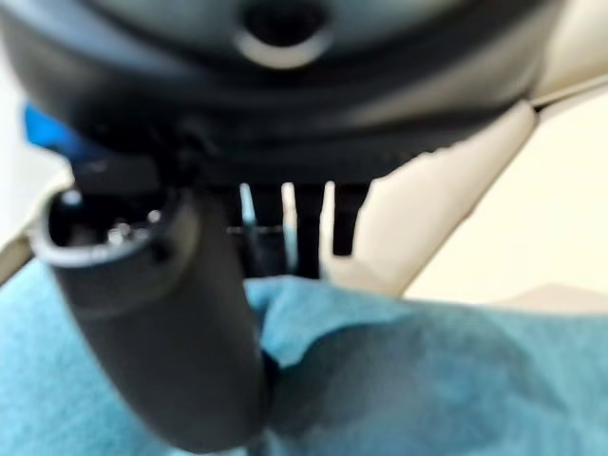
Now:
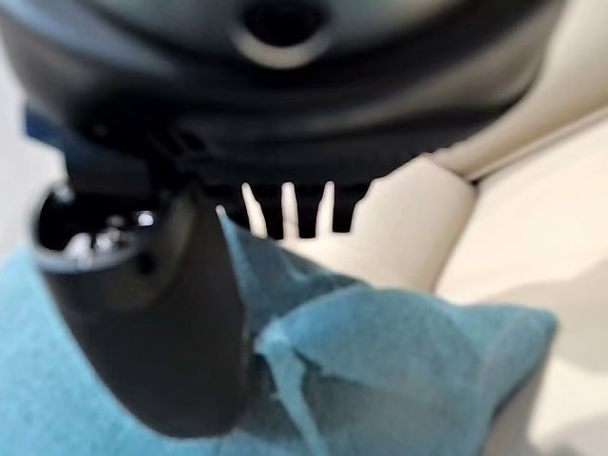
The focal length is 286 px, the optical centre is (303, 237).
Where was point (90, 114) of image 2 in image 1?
on the gripper
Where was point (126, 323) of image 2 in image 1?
on the gripper
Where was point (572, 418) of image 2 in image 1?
[597, 305]
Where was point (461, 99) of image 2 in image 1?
on the gripper
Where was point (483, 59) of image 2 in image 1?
on the gripper
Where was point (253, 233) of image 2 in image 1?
hidden
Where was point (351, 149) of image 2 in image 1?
on the gripper
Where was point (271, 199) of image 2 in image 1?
on the gripper
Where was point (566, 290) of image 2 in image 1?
out of view
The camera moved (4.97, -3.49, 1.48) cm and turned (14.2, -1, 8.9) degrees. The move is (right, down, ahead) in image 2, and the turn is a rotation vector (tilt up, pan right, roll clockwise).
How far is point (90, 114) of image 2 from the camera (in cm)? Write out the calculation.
In image 1: it moves with the camera, so can't triangulate
Estimated depth ≈ 5.3 cm
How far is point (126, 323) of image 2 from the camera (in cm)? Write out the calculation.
In image 1: it moves with the camera, so can't triangulate
Estimated depth ≈ 6.3 cm
